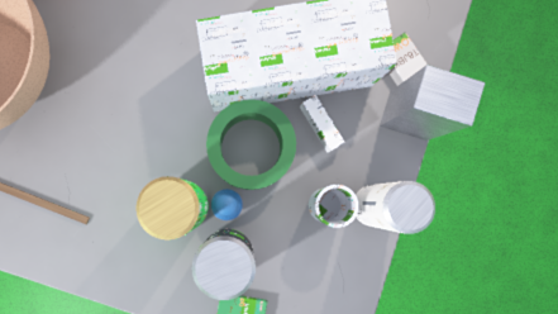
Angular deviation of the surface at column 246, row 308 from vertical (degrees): 90 degrees
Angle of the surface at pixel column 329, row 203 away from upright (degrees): 90 degrees
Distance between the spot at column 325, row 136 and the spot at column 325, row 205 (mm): 91 millimetres
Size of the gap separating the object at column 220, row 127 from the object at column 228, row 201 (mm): 5 millimetres
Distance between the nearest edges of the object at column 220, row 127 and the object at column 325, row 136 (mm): 29 millimetres
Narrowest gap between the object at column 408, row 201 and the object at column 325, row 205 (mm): 10 millimetres
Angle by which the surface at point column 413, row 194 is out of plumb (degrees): 90 degrees
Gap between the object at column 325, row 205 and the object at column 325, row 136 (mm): 45 millimetres
